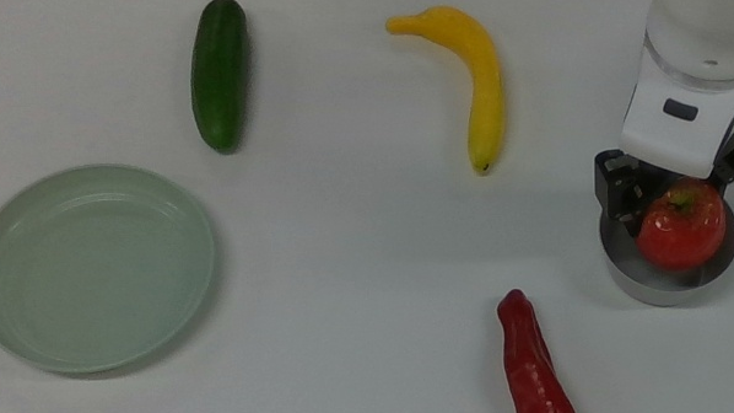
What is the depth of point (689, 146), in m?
0.693
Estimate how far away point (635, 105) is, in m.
0.702
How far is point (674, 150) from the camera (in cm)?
69.4
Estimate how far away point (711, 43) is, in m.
0.664
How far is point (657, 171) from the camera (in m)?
0.819
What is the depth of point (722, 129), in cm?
69.3
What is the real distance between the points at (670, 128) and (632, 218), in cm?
18.4
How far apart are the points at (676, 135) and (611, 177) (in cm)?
11.6
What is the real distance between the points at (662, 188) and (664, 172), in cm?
1.4
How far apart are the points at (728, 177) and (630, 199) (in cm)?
8.2
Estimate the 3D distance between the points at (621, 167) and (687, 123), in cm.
11.6
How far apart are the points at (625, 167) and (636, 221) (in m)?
0.078
